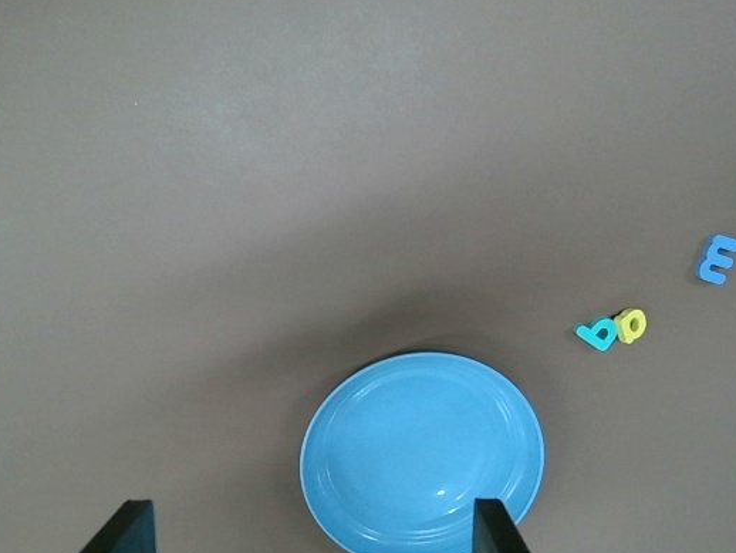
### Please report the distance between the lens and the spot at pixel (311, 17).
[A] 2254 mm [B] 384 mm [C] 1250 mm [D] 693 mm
B

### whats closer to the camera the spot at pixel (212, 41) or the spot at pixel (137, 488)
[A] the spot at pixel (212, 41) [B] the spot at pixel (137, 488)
A

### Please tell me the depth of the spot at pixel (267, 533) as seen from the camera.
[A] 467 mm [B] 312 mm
A

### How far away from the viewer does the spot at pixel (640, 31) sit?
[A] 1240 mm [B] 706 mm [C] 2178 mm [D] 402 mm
D

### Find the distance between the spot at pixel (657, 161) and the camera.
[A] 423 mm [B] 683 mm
A

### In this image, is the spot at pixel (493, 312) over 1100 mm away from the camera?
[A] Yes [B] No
B

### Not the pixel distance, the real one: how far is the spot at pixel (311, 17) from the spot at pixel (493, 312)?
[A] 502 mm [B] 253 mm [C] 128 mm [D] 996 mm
B

